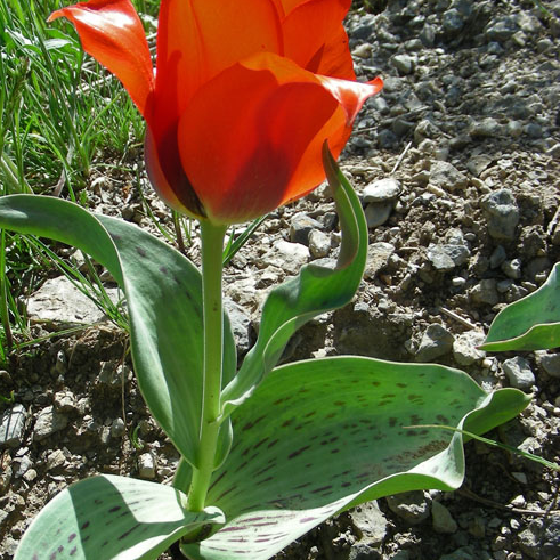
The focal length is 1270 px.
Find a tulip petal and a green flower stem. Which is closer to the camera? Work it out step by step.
Tulip petal: at (262, 134), depth ≈ 41.6 cm
Green flower stem: at (210, 360), depth ≈ 47.8 cm
Depths: 41.6 < 47.8
Answer: tulip petal
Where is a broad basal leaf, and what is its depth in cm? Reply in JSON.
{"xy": [339, 448], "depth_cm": 52.7}
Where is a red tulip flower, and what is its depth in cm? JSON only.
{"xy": [232, 86], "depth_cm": 40.1}
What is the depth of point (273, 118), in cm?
41.1
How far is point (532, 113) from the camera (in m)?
0.703
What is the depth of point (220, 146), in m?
0.419
